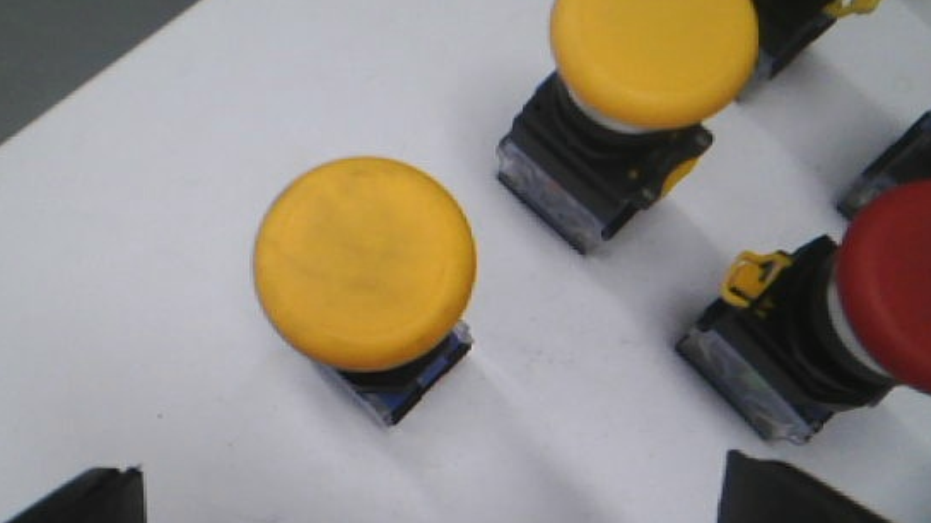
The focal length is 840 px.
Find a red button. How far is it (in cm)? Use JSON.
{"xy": [907, 287], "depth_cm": 14.0}
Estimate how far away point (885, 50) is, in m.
0.237
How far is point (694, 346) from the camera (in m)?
0.204
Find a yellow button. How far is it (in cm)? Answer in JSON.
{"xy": [366, 262], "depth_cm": 14.0}
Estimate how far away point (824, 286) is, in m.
0.154
